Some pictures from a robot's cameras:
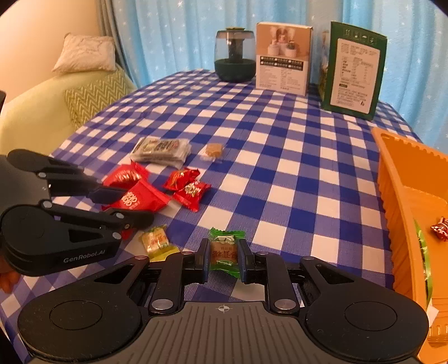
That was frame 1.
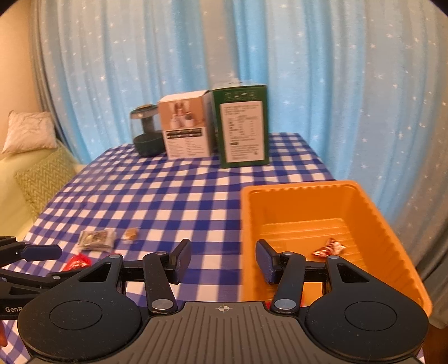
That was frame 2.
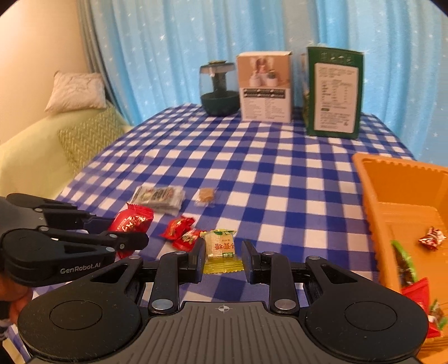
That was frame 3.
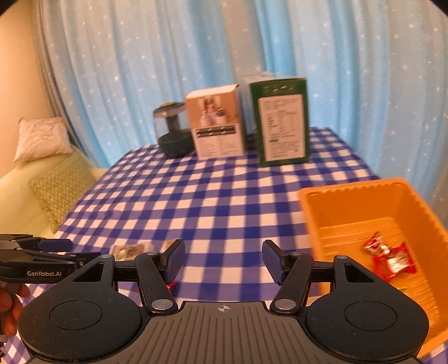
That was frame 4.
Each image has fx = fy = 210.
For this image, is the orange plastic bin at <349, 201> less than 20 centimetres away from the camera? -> Nope.
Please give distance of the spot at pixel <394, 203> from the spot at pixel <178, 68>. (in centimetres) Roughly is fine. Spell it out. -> Eighty-five centimetres.
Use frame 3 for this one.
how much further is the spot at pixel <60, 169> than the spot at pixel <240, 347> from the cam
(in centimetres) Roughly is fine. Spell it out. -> Ninety-seven centimetres.
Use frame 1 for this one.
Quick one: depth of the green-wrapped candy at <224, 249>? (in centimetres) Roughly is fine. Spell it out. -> Thirteen centimetres.
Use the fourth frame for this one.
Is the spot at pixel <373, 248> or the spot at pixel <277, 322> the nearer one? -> The spot at pixel <277, 322>.
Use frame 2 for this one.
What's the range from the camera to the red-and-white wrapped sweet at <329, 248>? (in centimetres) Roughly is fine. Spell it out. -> Twenty-seven centimetres.
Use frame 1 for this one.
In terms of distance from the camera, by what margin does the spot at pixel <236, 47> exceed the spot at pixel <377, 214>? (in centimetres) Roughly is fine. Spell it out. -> Twenty-nine centimetres.
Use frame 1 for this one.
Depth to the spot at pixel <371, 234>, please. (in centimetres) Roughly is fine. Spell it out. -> Eighteen centimetres.
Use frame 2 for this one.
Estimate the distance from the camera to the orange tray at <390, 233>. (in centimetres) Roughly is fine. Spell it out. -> Twenty-two centimetres.
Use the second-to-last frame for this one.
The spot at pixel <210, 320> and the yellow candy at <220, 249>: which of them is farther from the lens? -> The yellow candy at <220, 249>.
